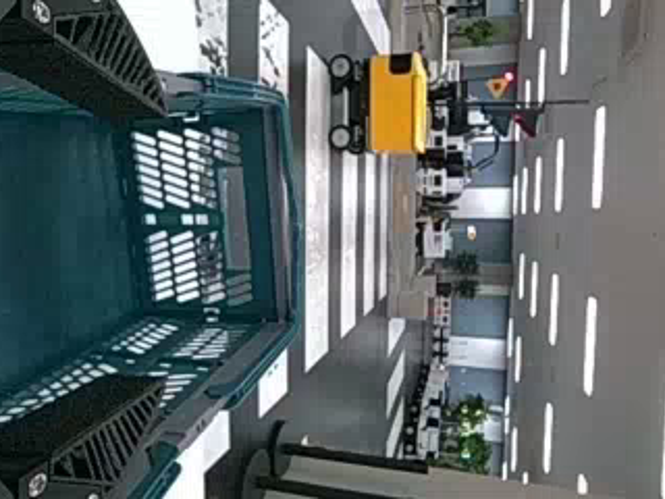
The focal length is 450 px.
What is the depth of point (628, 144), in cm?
464.3
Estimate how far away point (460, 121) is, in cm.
935.3
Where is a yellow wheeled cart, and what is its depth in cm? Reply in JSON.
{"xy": [381, 80], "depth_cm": 337.1}
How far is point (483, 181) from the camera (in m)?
13.731
